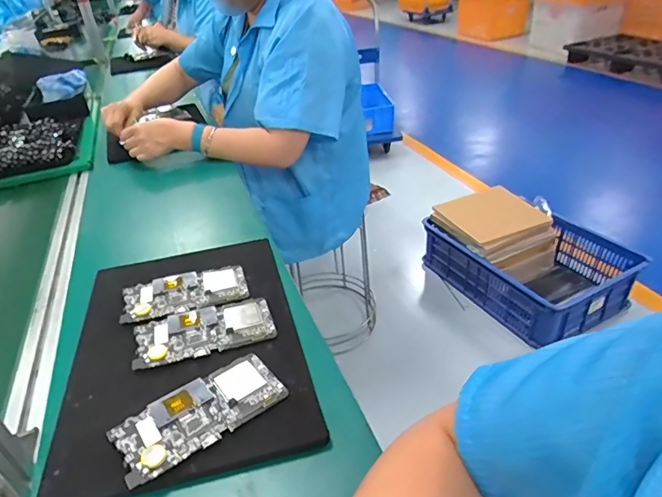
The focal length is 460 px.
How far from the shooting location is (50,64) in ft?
5.14

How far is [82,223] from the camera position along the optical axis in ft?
2.44

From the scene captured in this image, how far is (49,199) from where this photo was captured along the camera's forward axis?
3.051 feet

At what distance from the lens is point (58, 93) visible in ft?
4.09

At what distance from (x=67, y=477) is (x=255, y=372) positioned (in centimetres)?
18.6

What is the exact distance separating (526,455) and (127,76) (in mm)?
1819

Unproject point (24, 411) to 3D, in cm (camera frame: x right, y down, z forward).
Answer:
(-31.6, 16.8, 45.0)

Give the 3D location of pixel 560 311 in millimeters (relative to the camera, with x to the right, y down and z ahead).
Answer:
(624, 172, 1288)

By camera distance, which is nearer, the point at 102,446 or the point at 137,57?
the point at 102,446

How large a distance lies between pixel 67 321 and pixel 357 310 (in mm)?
1158

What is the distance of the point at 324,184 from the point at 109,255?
566 millimetres

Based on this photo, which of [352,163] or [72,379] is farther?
[352,163]

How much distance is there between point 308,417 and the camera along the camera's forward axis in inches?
16.72

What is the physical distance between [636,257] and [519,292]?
0.38m

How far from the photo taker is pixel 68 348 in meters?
0.51

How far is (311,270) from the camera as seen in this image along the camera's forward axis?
1.63 metres

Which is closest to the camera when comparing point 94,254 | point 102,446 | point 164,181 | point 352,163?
point 102,446

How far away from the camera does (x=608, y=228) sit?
2287 millimetres

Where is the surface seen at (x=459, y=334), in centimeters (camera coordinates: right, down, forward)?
(43.1, 29.1, 157.3)

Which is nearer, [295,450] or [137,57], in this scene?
[295,450]

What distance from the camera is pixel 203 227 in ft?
2.46

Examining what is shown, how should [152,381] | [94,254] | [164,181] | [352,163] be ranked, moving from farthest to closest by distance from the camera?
[352,163], [164,181], [94,254], [152,381]

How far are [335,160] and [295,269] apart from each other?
1.202 feet
